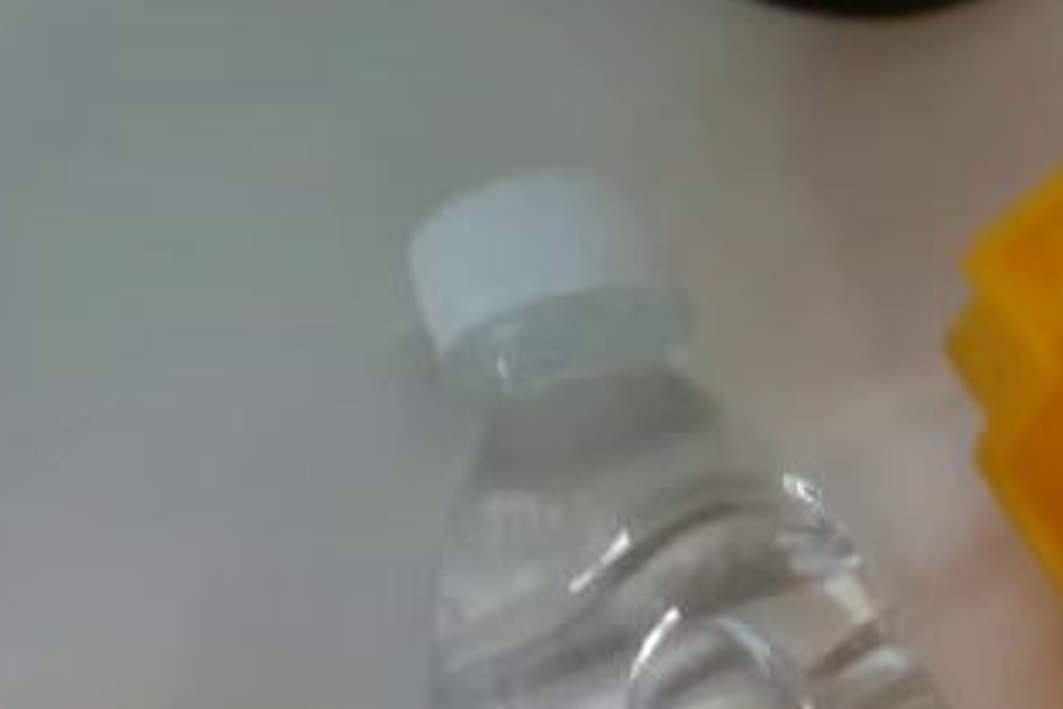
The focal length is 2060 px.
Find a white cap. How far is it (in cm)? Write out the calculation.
Position in the image: (550, 233)
Edges: (414, 284), (636, 216)
Size in pixels = sqrt((636 - 414)**2 + (284 - 216)**2) = 232 px
Actual size ~ 3.0 cm
Distance = focal length * actual size / size in pixels = 2060 * 3.0 / 232 = 26.6 cm
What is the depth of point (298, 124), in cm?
30.3
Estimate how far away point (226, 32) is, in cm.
31.0
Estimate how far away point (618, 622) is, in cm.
23.6
